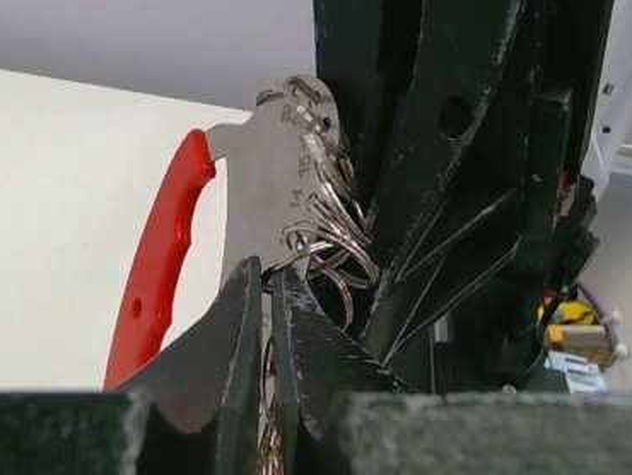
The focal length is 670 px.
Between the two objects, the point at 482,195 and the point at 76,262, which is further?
the point at 76,262

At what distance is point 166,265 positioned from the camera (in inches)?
7.93

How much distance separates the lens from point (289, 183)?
162 millimetres

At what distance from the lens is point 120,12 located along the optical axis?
73.1cm

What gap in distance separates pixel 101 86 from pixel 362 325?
71.7cm

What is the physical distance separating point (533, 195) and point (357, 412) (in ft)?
0.53

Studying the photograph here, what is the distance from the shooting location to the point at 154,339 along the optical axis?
206 mm

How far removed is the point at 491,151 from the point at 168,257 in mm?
98

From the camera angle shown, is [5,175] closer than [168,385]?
No

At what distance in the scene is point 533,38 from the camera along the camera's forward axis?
0.499 feet

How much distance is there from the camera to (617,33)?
441mm

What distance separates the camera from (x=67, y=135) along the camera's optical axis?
0.65m

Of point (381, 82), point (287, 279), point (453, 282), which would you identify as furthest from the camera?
point (453, 282)

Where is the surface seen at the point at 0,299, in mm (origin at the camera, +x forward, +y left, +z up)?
(489, 236, -47)

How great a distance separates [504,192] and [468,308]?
0.35 m

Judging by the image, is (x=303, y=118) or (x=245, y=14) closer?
(x=303, y=118)

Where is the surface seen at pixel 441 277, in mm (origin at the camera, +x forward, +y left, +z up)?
(186, -34, -11)

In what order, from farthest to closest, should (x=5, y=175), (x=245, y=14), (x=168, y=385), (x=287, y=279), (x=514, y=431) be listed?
1. (x=245, y=14)
2. (x=5, y=175)
3. (x=287, y=279)
4. (x=168, y=385)
5. (x=514, y=431)

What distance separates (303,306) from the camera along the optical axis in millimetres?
115

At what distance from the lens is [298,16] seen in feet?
2.35

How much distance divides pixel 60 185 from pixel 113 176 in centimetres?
4.8

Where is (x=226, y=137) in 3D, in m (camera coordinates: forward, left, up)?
(0.178, 0.024, 0.027)

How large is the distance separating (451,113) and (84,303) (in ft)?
1.35
